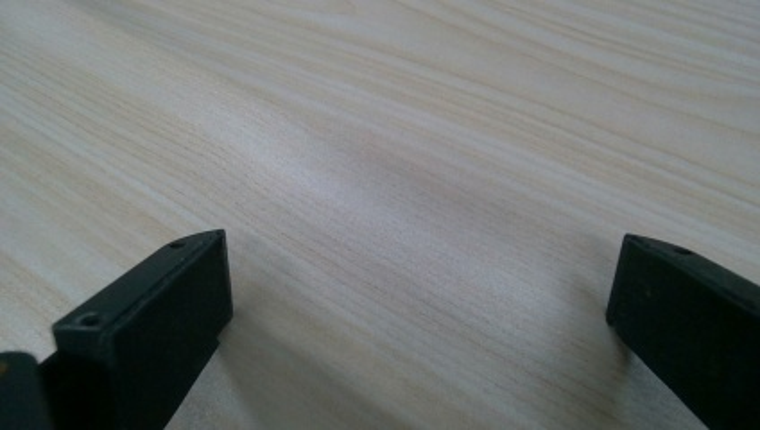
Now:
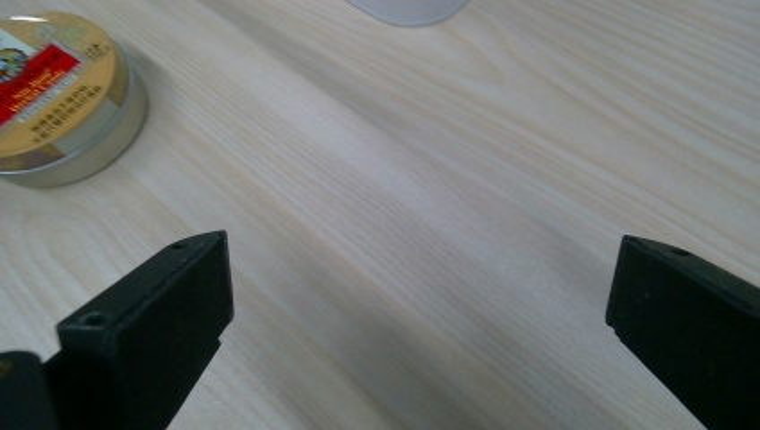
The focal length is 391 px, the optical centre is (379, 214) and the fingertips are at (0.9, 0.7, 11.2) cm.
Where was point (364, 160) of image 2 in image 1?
[191, 107]
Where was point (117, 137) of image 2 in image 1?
out of view
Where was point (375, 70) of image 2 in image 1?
[207, 15]
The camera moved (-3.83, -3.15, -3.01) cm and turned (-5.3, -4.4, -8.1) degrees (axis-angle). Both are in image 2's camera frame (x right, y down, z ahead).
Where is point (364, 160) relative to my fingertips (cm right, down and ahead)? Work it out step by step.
Same point in image 1: (191, 107)
Lens distortion: small
With the camera's turn undone = (191, 107) rotated by (5.3, 4.4, 8.1) degrees = (240, 48)
Parallax in x = 240 - 364 = -124 px
Pixels from centre = 240 - 379 = -139 px
Depth = (focal length * move right - pixels from centre * move ahead) / parallax = (391 * (-3.83) - (-139) * (-3.01)) / (-124) = (-1497.53 - 418.39) / (-124) = -1915.92 / (-124) = 15.5 cm
Right of the camera = (x - centre x) * depth / focal length = (364 - 379) * 15.5 / 391 = -0.6 cm
Down from the camera = (y - centre y) * depth / focal length = (160 - 214) * 15.5 / 391 = -2.1 cm
From the fingertips = (right, down, depth) - fingertips = (-0.6, -2.1, 15.5) - (0.9, 0.7, 11.2) = (-1.5, -2.8, 4.3) cm
Would closing now pinch that exact spot? no
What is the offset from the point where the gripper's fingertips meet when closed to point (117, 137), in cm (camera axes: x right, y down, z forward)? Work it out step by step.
Same point in image 1: out of view, so can't triangulate
Depth by eye ≈ 15.1 cm
Right of the camera = (x - centre x) * depth / focal length = (117 - 379) * 15.1 / 391 = -10.1 cm
Down from the camera = (y - centre y) * depth / focal length = (137 - 214) * 15.1 / 391 = -3.0 cm
From the fingertips = (right, down, depth) - fingertips = (-10.1, -3.0, 15.1) - (0.9, 0.7, 11.2) = (-11.0, -3.7, 3.9) cm
Would closing now pinch that exact spot? no
